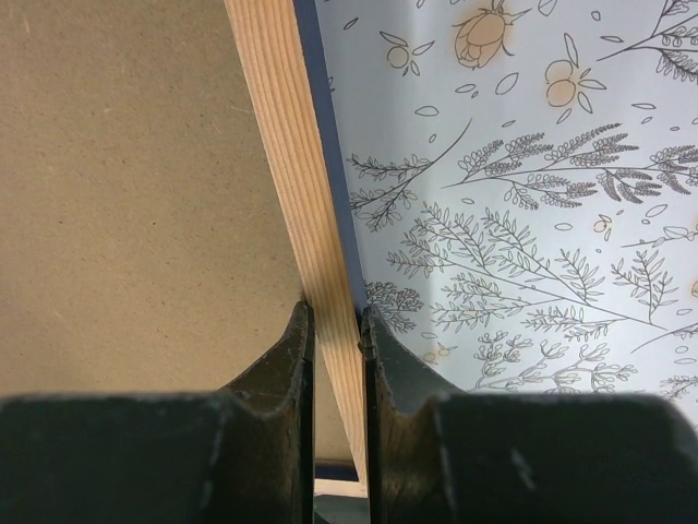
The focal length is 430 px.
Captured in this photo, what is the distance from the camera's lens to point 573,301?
0.725ft

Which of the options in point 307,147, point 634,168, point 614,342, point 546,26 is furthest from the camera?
point 614,342

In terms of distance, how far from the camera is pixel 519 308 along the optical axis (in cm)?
22.5

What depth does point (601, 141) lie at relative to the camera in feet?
0.56

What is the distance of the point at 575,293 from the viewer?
0.714 feet

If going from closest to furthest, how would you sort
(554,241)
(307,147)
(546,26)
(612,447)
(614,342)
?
(612,447), (307,147), (546,26), (554,241), (614,342)

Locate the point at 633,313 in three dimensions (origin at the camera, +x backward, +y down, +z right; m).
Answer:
(-0.224, 0.027, 0.152)

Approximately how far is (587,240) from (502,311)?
0.179 ft

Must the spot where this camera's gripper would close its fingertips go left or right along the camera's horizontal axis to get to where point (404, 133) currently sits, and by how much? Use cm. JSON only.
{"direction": "right", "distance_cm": 2.5}

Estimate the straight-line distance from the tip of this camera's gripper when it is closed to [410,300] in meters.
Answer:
0.08

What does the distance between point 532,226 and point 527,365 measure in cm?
9.6

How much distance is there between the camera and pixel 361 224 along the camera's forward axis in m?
0.20

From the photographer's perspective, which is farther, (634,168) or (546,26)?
(634,168)

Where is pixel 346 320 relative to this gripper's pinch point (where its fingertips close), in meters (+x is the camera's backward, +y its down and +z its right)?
(0.000, 0.002, 0.002)

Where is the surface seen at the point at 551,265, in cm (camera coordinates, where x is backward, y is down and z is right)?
(-20.8, 0.1, 10.0)

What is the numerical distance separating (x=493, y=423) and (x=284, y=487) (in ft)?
0.14

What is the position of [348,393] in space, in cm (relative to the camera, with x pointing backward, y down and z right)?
(-16.7, 5.1, 0.1)

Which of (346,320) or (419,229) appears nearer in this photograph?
(346,320)

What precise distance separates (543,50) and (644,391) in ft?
0.71

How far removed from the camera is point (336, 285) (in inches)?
5.65

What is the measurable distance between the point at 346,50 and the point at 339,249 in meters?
0.08

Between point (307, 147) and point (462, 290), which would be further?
point (462, 290)

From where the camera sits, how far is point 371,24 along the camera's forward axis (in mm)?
151

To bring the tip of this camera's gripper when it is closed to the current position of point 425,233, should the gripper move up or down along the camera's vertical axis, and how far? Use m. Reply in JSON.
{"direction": "up", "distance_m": 0.032}

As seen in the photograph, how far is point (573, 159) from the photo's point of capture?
17.7 centimetres

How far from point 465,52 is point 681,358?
0.22 metres

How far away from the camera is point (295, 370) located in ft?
0.29
